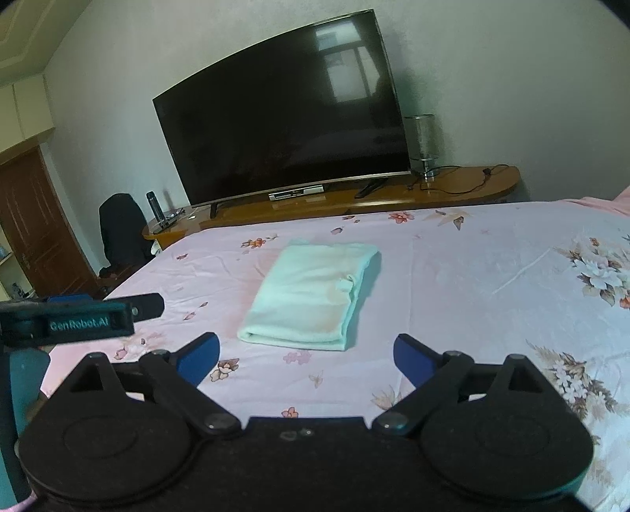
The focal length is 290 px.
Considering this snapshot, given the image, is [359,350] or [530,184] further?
[530,184]

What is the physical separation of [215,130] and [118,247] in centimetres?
153.1

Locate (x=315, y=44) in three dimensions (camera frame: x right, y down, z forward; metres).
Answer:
(0.020, -0.857, 0.880)

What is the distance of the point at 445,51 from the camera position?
914mm

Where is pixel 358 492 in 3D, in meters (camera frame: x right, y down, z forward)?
(0.008, 0.038, 0.038)

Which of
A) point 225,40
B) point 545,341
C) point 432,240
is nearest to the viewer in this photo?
point 545,341

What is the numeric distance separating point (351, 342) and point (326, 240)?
0.34 meters

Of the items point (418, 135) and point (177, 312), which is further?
point (418, 135)

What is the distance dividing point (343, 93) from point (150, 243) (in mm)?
1816

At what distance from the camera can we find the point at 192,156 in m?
1.35

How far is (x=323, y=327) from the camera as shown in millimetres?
434

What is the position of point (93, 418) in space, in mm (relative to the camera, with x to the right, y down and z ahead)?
(-49, 34, 46)

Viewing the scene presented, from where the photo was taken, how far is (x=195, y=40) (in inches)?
46.95

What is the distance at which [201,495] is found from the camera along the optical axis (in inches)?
1.40

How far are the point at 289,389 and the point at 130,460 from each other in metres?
0.35

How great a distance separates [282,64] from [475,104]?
0.85 meters

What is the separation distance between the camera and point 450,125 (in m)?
1.11

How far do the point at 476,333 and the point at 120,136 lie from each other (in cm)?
245.0

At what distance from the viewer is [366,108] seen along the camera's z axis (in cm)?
98.9

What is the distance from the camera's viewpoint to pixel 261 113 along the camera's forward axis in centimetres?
112.5

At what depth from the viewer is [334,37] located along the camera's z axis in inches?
33.23

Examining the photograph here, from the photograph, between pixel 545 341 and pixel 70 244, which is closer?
pixel 545 341

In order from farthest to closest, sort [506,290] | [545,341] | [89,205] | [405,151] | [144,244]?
[89,205]
[144,244]
[405,151]
[506,290]
[545,341]
